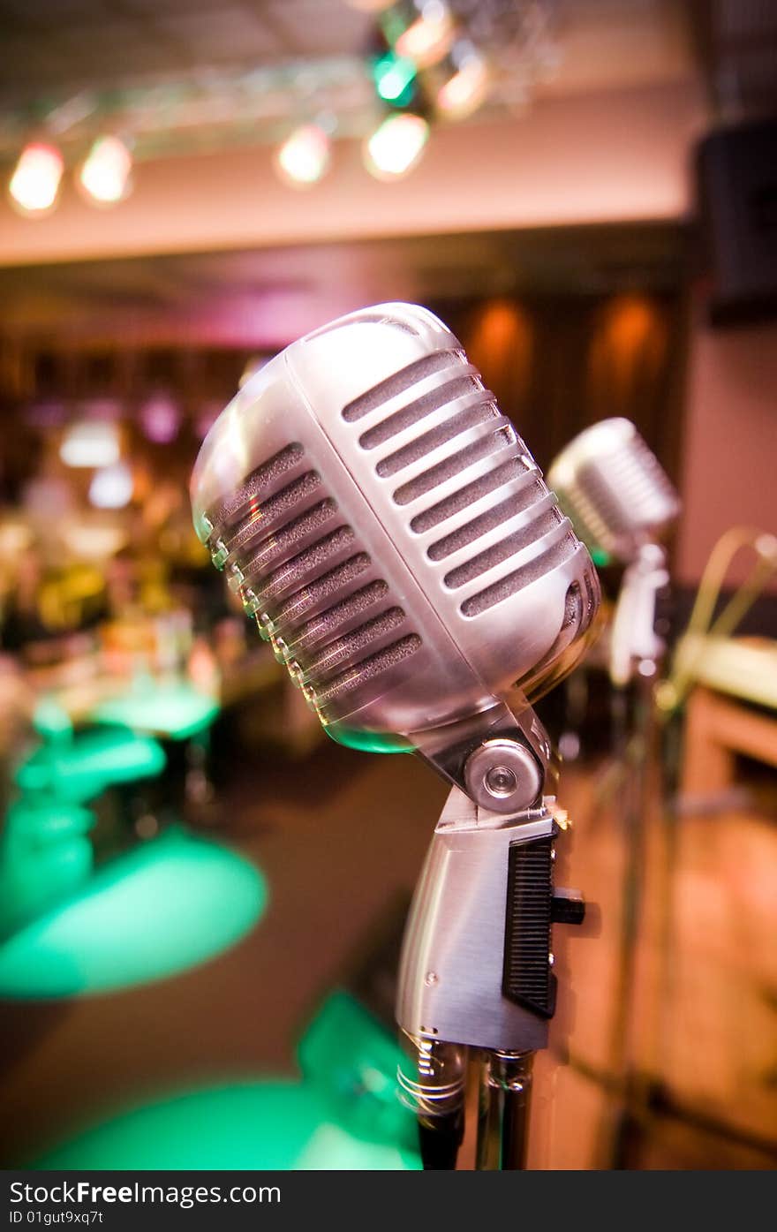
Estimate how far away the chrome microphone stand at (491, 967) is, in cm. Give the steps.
Edges: (526, 710), (477, 1169)
Actual size: about 29.7 cm
Size in pixels = sqrt((526 - 477)^2 + (1169 - 710)^2) = 462 px
Focal length: about 830 px
Depth = focal length * actual size / size in pixels = 830 * 29.7 / 462 = 53.4 cm
